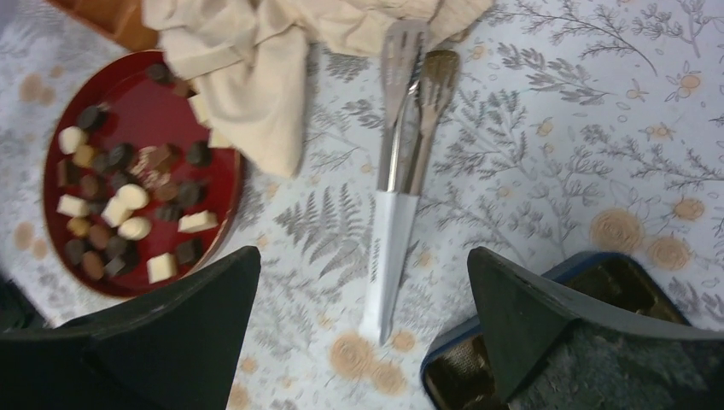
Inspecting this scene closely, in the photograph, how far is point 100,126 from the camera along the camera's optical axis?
0.482 metres

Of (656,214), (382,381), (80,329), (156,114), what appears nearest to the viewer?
(80,329)

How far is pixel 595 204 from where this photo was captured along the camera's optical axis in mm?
315

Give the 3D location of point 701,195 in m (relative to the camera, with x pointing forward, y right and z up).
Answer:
(0.294, 0.270, 0.011)

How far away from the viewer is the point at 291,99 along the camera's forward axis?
0.372 meters

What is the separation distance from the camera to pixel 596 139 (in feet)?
1.050

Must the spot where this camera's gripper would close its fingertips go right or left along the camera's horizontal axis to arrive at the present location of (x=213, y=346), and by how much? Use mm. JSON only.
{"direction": "left", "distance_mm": 43}

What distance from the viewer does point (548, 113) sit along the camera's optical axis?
334 mm

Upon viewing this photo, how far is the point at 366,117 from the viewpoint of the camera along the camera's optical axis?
0.384 m

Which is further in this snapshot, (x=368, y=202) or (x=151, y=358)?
(x=368, y=202)

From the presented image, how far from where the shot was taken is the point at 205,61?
37.1 cm

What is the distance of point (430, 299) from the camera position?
13.67 inches

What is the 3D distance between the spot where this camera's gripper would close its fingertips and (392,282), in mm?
201

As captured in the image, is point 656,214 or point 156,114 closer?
point 656,214

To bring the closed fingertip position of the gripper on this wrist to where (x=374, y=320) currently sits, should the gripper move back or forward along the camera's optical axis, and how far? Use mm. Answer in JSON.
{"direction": "forward", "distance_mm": 188}

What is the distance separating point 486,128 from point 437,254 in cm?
12.7

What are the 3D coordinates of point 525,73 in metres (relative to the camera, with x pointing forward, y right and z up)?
(0.343, 0.149, 0.126)

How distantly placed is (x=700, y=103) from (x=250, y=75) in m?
0.414

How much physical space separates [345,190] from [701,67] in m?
0.325

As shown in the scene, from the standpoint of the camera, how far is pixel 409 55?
1.007 ft

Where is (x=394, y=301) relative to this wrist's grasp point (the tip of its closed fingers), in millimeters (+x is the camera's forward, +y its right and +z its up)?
(199, 28, -69)

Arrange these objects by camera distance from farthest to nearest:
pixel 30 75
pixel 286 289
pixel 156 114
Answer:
1. pixel 30 75
2. pixel 156 114
3. pixel 286 289

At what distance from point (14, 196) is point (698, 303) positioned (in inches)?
31.96

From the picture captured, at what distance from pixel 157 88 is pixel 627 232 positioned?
0.537m

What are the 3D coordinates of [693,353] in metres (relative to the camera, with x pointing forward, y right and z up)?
(0.048, 0.043, -0.019)

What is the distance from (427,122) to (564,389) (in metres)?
0.312

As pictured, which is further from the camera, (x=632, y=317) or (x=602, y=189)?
(x=602, y=189)
